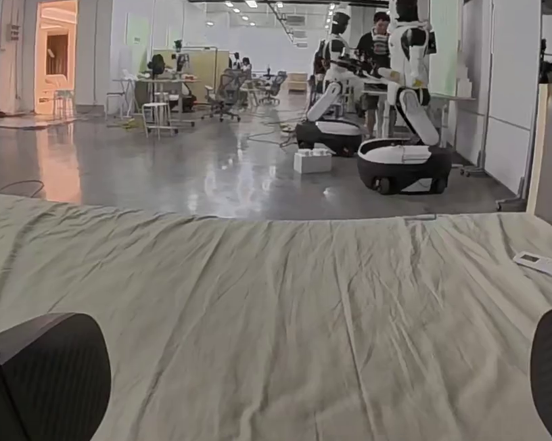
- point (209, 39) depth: 6.70 m
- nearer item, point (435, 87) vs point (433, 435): Point (433, 435)
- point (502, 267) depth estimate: 0.70 m
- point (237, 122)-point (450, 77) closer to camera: Point (450, 77)
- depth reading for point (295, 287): 0.69 m
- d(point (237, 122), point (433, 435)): 5.99 m
